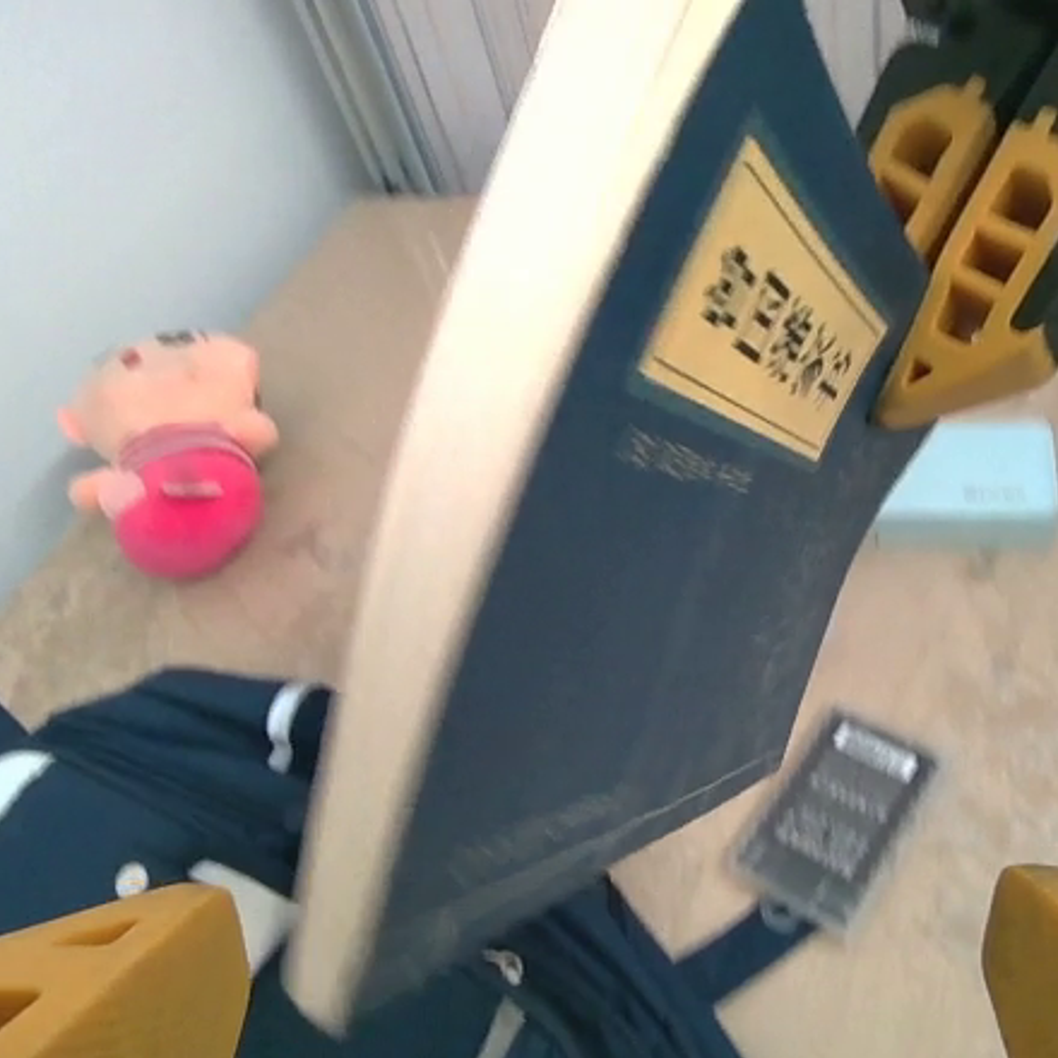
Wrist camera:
If this photo were converted to a disparity image with closer points shown lighter, which would be lighter, the plush toy or the dark navy book?
A. the plush toy
B. the dark navy book
Answer: B.
If we cropped this photo down to only its right half, would the plush toy still be in it?
A. no
B. yes
Answer: A.
When the plush toy is pulled away from the dark navy book, which side of the plush toy goes first, left or right?
A. left
B. right
Answer: A.
Is the left half of the image free of the dark navy book?
A. no
B. yes
Answer: B.
Suppose one were moved onto the camera's line of sight to the other, both keeping their distances. Which of the dark navy book or the plush toy would do the blocking?
A. the dark navy book
B. the plush toy
Answer: A.
